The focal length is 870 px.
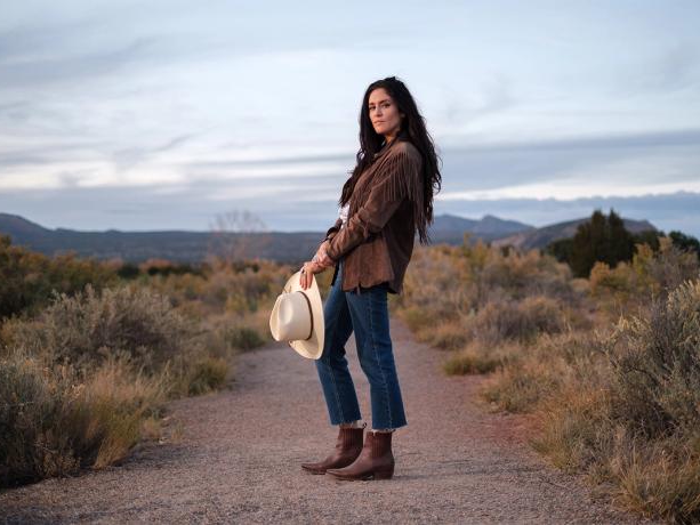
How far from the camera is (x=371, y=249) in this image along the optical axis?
4.89 m

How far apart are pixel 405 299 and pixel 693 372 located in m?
12.5

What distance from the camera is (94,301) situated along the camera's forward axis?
9068 millimetres

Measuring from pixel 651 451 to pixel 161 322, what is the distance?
5.88m

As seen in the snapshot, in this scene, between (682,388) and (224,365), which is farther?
(224,365)

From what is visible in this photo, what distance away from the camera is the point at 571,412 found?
19.8 feet

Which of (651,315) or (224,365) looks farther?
(224,365)

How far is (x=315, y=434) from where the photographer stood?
6.97 m

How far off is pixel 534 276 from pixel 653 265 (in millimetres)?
5803

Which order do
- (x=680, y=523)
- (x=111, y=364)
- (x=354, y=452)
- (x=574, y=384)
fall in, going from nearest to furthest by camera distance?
1. (x=680, y=523)
2. (x=354, y=452)
3. (x=574, y=384)
4. (x=111, y=364)

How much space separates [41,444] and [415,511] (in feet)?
7.63

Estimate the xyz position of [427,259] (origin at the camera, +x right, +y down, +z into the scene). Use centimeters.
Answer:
(190, -7, 2141)

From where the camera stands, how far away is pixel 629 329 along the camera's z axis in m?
6.09

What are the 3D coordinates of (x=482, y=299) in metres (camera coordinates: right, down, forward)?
(2.16, 0.61, 14.24)

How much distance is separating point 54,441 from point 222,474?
1.04 m

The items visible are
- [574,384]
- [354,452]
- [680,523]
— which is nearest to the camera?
[680,523]

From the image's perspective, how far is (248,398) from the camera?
29.2 feet

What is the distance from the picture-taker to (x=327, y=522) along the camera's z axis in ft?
13.9

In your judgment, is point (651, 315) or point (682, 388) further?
point (651, 315)

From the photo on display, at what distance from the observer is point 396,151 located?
4.86m

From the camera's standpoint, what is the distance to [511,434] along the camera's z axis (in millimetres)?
6688

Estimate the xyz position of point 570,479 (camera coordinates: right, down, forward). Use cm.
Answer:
(129, 128, 511)

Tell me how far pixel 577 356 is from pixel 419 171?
3271 millimetres
